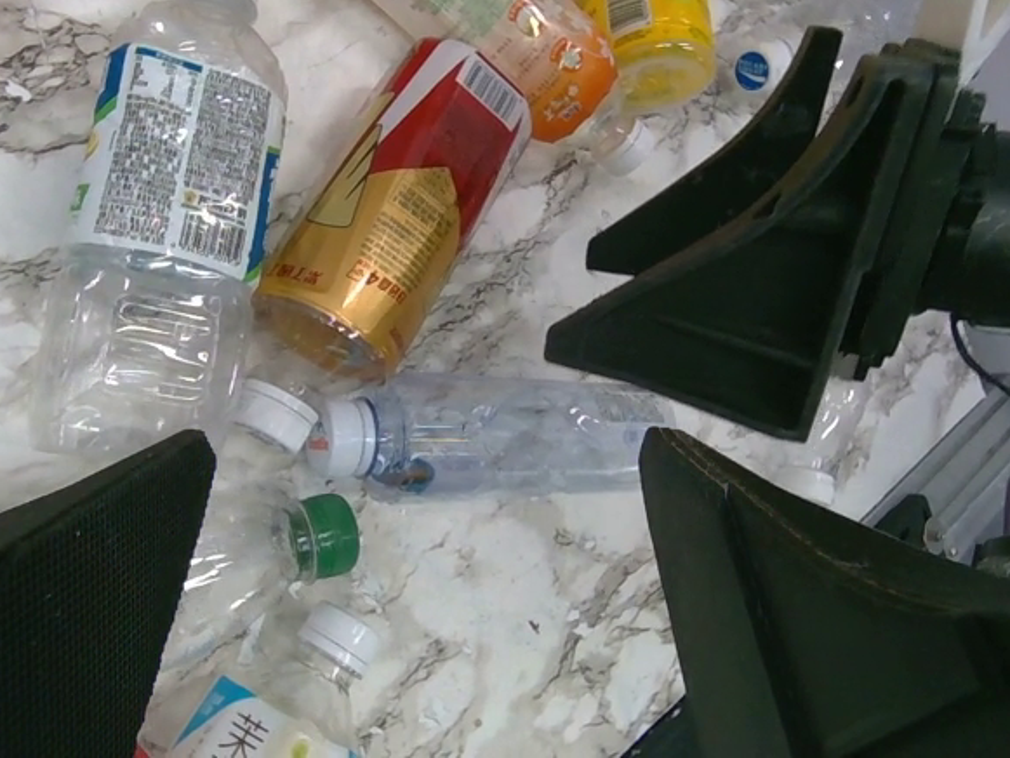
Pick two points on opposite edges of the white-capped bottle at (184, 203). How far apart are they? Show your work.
Actual size ≈ 6.0 cm
Edges: (79, 184), (267, 219)
Size in pixels = √((267 − 79)² + (219 − 184)²) = 191 px
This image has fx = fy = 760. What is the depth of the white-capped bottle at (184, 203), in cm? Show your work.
Distance from the camera = focal length × actual size / size in pixels = 760 × 6.0 / 191 = 23.9 cm
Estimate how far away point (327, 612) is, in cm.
28.8
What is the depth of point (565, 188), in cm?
42.6
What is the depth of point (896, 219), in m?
0.184
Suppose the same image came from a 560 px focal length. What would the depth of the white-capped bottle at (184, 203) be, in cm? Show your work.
Distance from the camera = focal length × actual size / size in pixels = 560 × 6.0 / 191 = 17.6 cm
